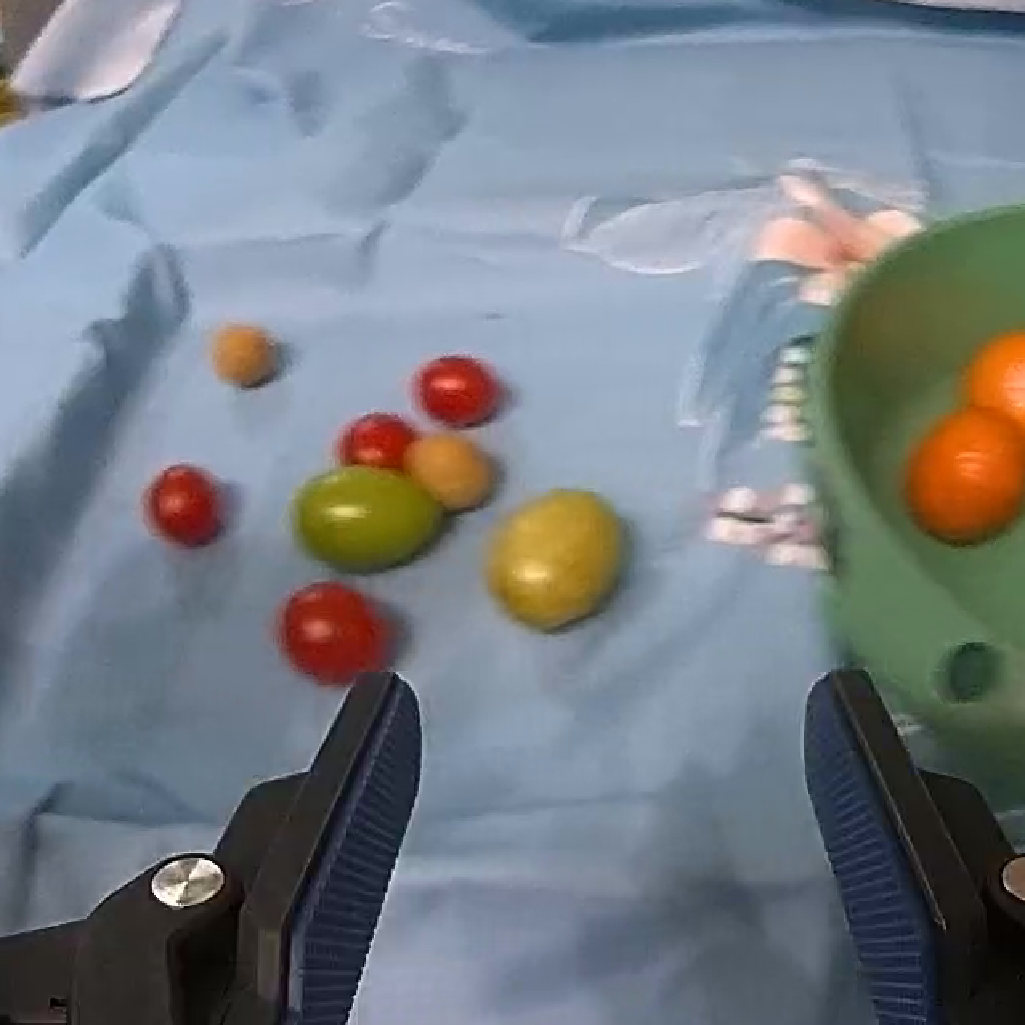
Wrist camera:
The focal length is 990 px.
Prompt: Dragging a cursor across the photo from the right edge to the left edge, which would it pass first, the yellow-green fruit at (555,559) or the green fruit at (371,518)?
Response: the yellow-green fruit

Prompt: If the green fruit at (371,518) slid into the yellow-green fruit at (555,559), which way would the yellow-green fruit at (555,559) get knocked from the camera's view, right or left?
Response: right

